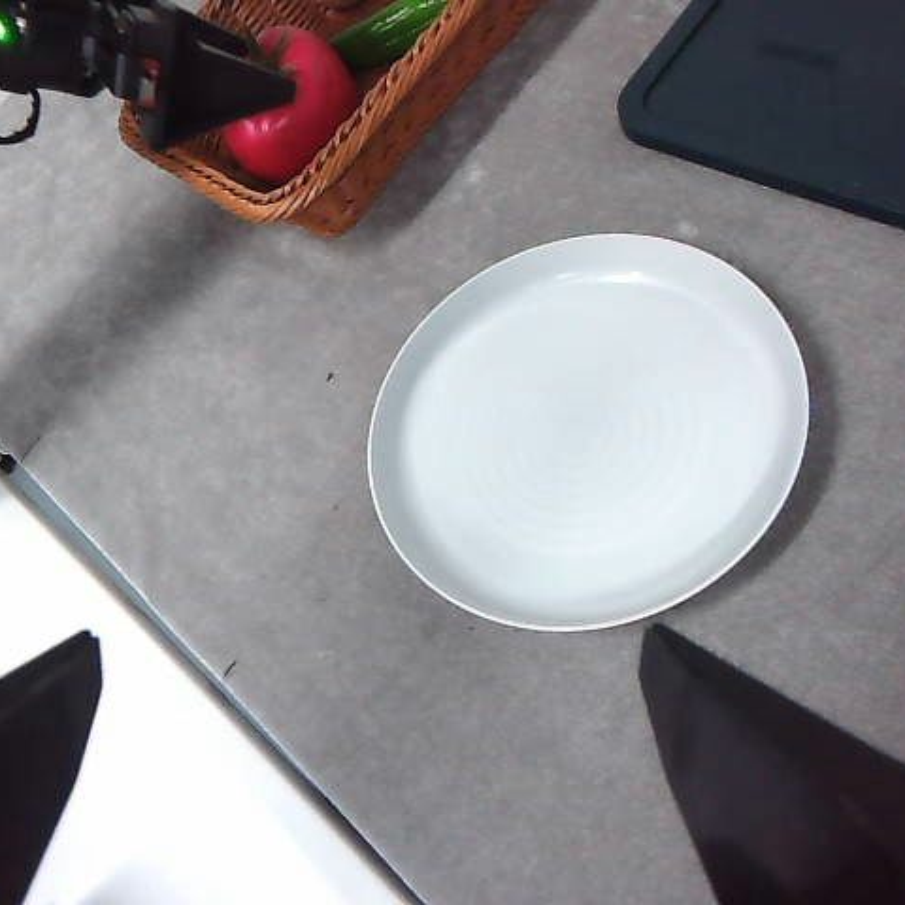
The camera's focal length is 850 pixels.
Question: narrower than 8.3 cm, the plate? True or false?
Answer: false

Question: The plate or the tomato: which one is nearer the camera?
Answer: the plate

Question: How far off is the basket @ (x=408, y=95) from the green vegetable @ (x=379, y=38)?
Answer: 6.5 cm

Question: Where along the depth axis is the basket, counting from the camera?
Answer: 45.4 cm

